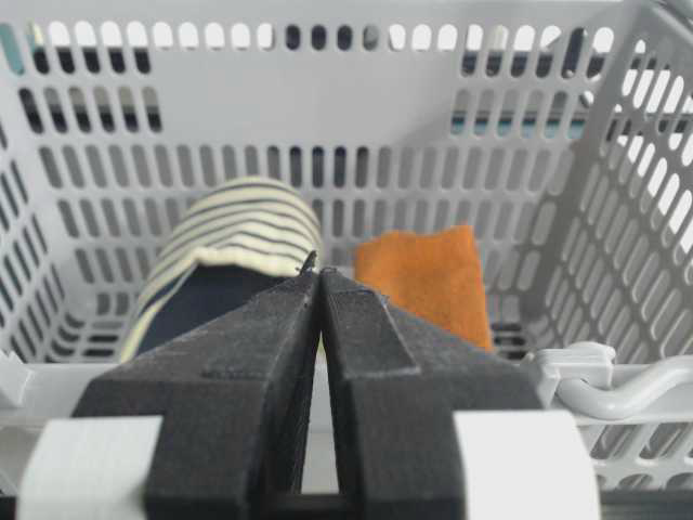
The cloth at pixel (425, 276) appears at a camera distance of 40.9 centimetres.
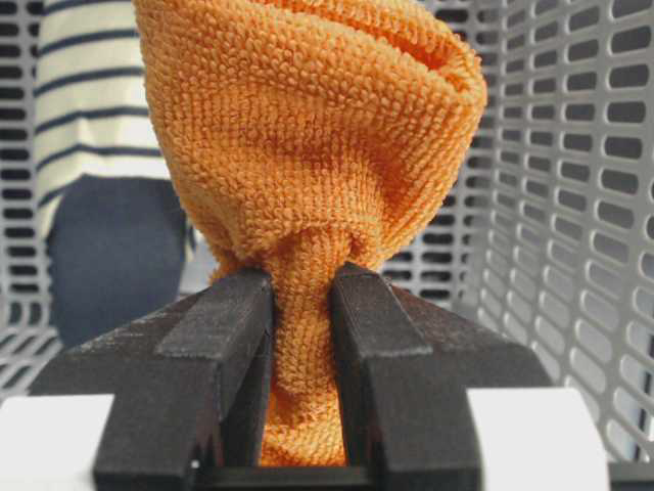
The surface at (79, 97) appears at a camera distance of 37.4 centimetres.
